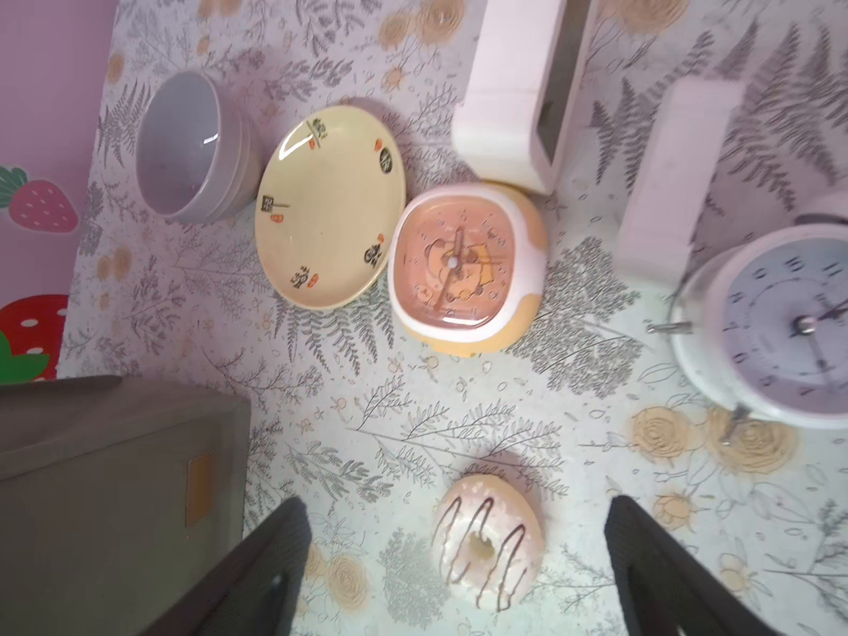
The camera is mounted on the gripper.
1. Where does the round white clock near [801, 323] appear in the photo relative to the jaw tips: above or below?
Above.
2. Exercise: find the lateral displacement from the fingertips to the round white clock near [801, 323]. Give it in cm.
13.7 centimeters to the right.
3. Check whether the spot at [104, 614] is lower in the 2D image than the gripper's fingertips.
Yes.
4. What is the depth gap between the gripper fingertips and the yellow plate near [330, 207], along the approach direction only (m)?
About 0.247 meters.
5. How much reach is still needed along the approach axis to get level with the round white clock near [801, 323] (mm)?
About 67 millimeters.
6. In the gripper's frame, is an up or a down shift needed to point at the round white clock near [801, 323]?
Up.
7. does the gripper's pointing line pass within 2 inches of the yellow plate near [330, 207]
No.
